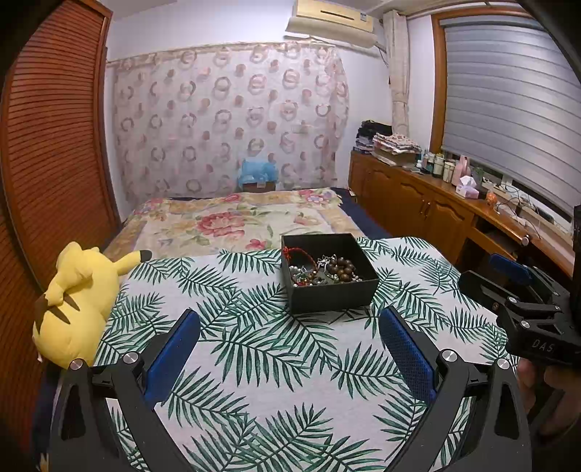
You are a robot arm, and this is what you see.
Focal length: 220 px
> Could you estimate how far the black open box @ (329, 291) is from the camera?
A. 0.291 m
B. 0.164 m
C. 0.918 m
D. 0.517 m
A
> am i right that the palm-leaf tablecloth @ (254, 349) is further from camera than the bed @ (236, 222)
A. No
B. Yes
A
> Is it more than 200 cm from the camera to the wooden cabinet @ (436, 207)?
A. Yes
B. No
B
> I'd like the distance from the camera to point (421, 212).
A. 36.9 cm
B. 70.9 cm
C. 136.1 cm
C
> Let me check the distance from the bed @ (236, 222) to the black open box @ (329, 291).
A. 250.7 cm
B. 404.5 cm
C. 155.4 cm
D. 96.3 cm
D
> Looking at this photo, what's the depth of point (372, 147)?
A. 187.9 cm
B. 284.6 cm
A
